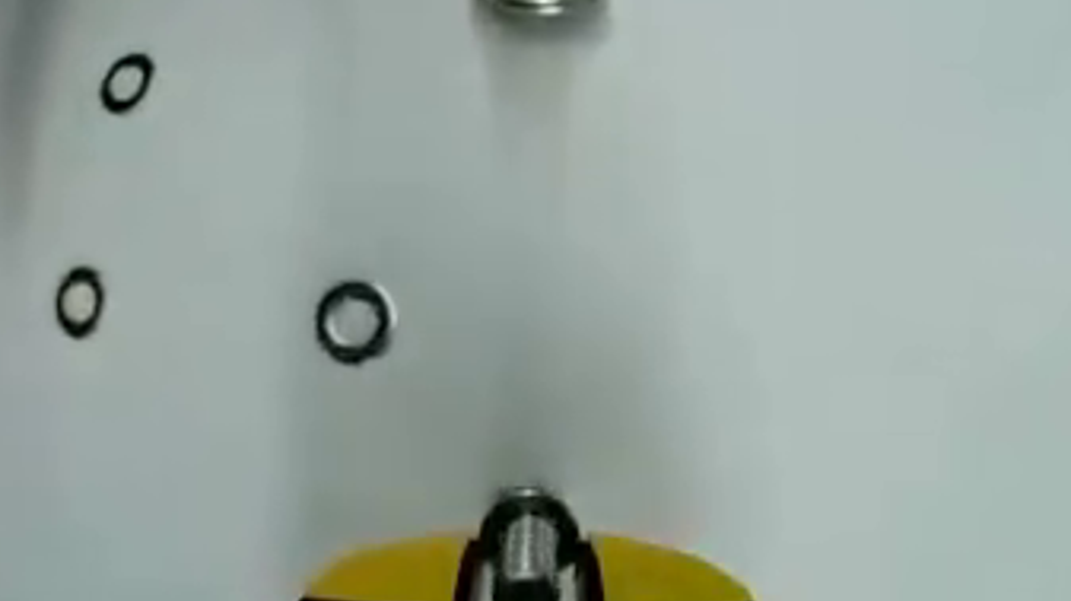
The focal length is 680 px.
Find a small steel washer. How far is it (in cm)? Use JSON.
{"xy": [354, 294], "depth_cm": 15.2}
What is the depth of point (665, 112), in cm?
15.7
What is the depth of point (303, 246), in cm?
15.5
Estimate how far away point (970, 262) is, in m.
0.145
